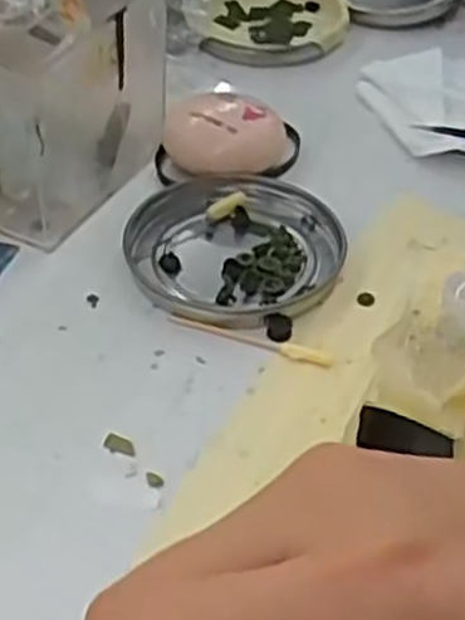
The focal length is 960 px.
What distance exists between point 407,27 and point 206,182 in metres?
0.179

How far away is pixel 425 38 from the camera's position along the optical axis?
0.493 metres

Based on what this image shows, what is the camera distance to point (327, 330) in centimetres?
33.1

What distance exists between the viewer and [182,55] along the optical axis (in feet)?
1.553

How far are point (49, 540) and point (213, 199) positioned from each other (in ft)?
0.535

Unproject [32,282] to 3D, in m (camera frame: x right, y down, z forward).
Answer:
(-0.072, -0.010, 0.347)

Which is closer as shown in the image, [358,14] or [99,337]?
[99,337]

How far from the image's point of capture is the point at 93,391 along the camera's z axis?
30.9 cm

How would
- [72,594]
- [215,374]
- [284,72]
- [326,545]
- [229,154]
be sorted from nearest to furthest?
[326,545] < [72,594] < [215,374] < [229,154] < [284,72]

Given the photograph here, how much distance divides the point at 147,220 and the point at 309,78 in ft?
0.438

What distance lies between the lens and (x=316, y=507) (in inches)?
6.26

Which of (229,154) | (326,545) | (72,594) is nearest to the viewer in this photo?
(326,545)

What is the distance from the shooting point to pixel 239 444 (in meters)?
0.293

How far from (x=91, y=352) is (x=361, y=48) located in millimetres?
238

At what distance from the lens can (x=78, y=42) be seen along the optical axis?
1.082ft

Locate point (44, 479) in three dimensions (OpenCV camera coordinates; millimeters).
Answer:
(-55, 50, 283)

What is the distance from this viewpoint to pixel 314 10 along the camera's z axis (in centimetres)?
50.6

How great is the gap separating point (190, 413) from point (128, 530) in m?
0.048

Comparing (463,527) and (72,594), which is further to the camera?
(72,594)

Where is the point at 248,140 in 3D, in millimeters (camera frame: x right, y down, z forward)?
(6, -66, 383)

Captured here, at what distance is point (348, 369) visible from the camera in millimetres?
318

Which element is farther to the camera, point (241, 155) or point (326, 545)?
point (241, 155)

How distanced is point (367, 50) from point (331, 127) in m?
0.068
